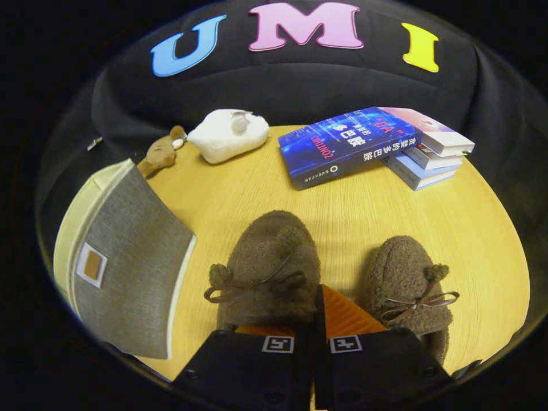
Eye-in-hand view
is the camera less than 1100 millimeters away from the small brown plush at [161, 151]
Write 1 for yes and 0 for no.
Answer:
1
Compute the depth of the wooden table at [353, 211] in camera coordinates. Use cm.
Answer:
26.6 centimeters
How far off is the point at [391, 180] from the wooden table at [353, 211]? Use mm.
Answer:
120 millimeters
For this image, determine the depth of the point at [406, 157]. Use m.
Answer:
0.285 meters
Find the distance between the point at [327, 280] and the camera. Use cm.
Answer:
20.3 centimeters
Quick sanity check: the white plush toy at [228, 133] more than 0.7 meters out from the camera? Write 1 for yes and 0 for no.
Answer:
0
